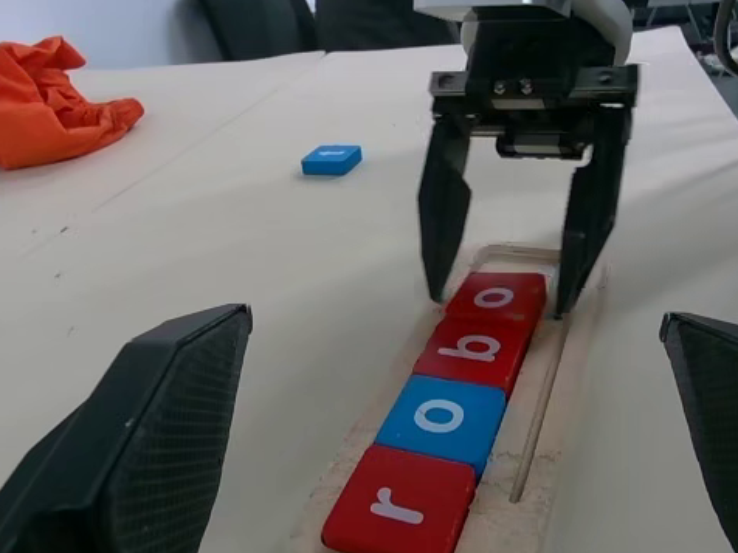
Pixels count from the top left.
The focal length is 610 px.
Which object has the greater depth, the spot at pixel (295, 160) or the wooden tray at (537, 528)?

the spot at pixel (295, 160)

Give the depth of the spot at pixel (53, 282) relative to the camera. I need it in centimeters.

31.0 centimeters

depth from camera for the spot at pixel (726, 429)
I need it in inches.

3.1 inches

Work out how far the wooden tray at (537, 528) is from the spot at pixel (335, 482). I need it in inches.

2.1 inches

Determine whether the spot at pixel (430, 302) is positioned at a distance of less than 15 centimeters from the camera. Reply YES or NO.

NO

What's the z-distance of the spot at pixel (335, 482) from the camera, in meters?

0.161 meters

